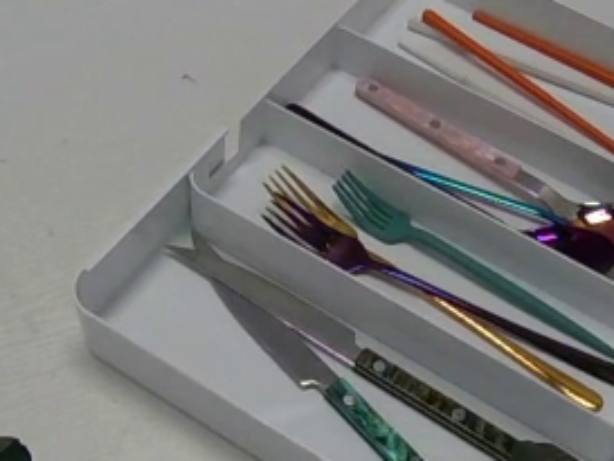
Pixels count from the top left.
Prompt: Let me check the distance from pixel (172, 257) to the tray @ (298, 444).
Response: 142 mm

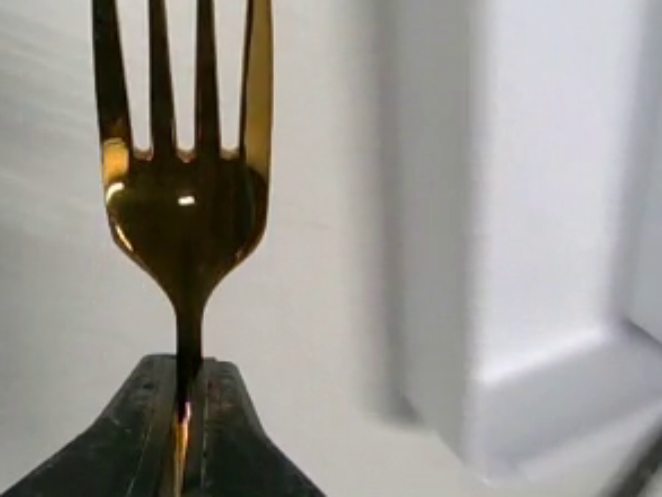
Prompt: Let me check the distance from the gold fork @ (184, 181) to the white tray @ (545, 385).
Response: 219 mm

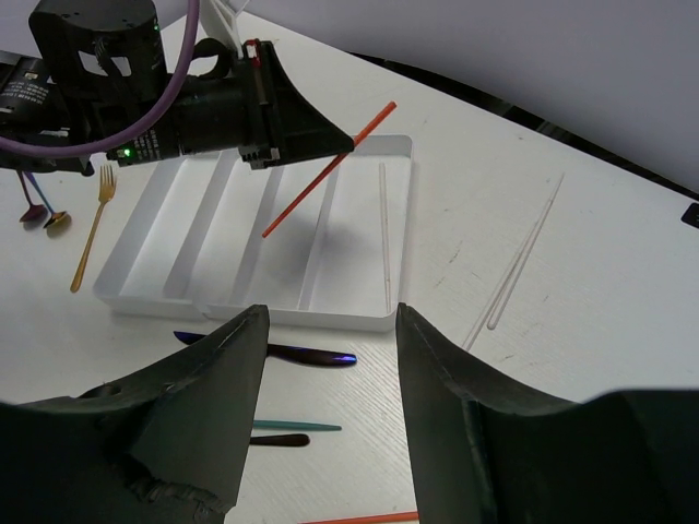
Prompt: Let me check the distance from pixel (449, 457) to the gold fork @ (93, 224).
Response: 670 mm

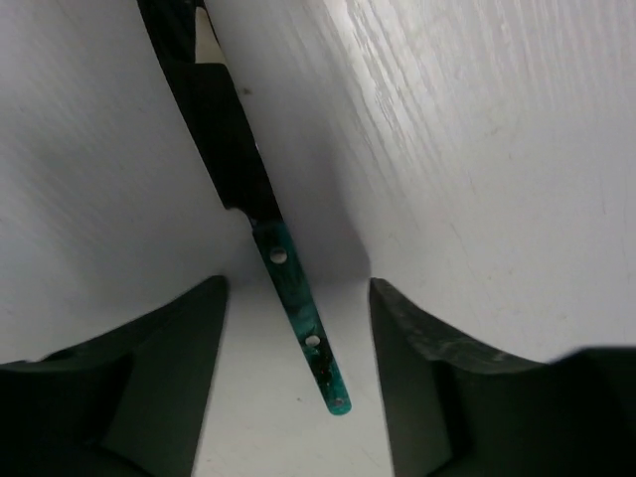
Prompt: Let me check the distance from pixel (301, 252) to the teal handle @ (300, 320).
Response: 30 mm

